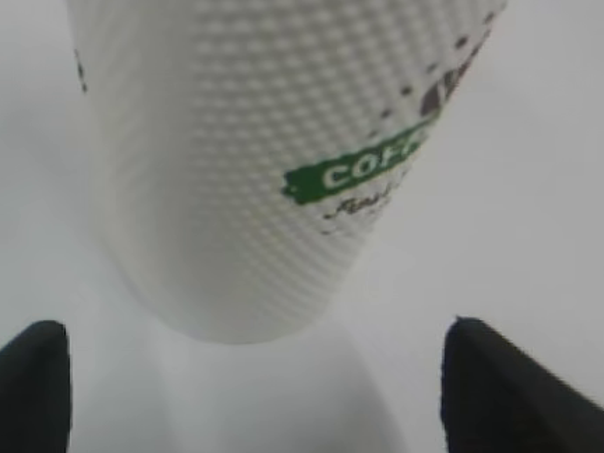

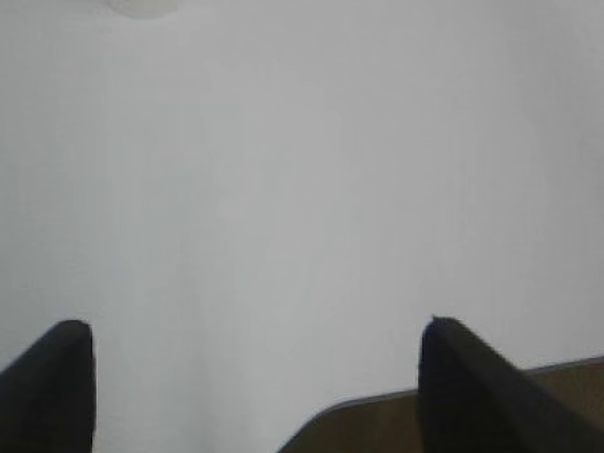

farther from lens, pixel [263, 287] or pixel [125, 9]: pixel [125, 9]
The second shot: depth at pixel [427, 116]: 42.3 centimeters
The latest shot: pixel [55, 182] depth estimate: 38.1 centimeters
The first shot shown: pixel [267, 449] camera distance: 14.0 centimeters
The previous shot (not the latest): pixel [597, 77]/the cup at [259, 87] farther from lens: pixel [597, 77]
